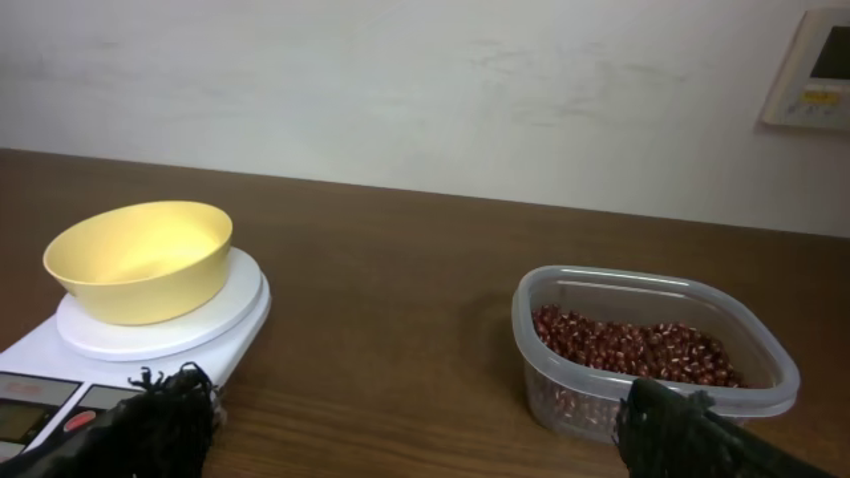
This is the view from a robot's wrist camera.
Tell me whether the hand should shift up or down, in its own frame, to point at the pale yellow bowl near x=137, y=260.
Down.
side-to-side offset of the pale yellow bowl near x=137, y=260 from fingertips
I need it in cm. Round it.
24 cm left.
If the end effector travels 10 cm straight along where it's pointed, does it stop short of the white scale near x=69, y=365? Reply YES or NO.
YES.
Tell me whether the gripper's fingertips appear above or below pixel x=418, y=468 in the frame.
Above.
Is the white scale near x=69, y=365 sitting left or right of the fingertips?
Left.
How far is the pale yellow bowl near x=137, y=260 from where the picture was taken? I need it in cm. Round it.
Roughly 36 cm.
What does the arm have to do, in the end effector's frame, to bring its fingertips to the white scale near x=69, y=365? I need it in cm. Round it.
24 cm left; 13 cm down; 15 cm forward.
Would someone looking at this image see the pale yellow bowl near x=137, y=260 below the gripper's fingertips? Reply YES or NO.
NO.
